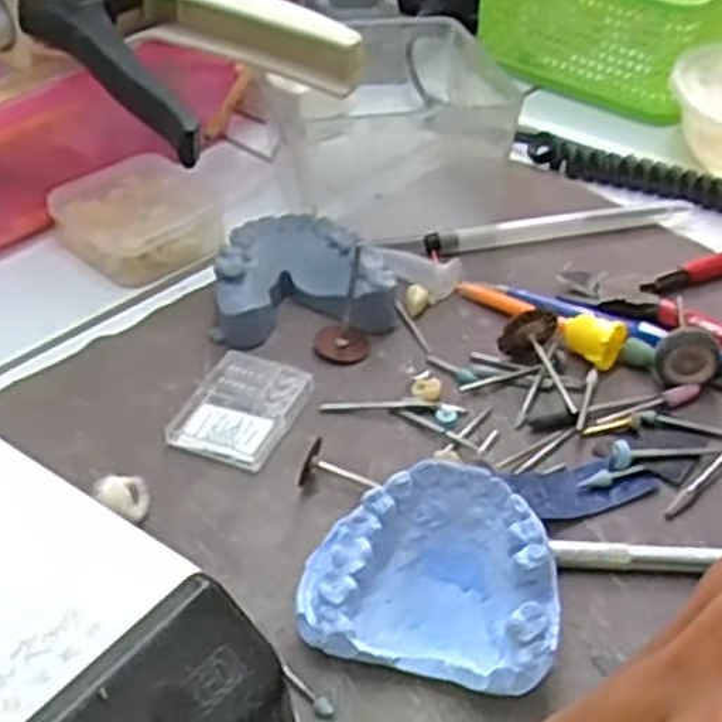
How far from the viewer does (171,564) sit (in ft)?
0.676

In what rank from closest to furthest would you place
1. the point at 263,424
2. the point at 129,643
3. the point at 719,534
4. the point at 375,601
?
the point at 129,643 < the point at 375,601 < the point at 719,534 < the point at 263,424

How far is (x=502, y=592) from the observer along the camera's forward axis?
0.257m

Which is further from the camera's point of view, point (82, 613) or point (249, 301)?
point (249, 301)

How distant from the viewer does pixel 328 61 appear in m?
0.400

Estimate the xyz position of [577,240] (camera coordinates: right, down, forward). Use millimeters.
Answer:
(97, -54, 427)

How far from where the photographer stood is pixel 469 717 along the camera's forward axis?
0.248 m

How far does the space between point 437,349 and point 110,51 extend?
0.157 metres

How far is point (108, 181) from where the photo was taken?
16.87 inches

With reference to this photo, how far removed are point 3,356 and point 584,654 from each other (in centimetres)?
23.5

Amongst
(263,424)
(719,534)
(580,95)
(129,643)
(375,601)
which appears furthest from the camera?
(580,95)

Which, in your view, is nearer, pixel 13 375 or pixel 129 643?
pixel 129 643

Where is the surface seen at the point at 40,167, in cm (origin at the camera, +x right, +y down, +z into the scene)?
(-13.2, -7.9, 42.4)

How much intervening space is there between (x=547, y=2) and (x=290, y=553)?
354 mm

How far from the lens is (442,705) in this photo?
251 mm

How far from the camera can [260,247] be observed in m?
0.383

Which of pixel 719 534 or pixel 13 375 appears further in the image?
pixel 13 375

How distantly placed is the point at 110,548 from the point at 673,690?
122mm

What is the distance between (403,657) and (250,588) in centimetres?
5.5

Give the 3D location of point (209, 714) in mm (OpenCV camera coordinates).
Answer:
(-31, 72, 194)

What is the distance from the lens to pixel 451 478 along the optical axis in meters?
0.268

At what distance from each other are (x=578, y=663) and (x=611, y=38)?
0.355 meters

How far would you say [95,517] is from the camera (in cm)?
22.0
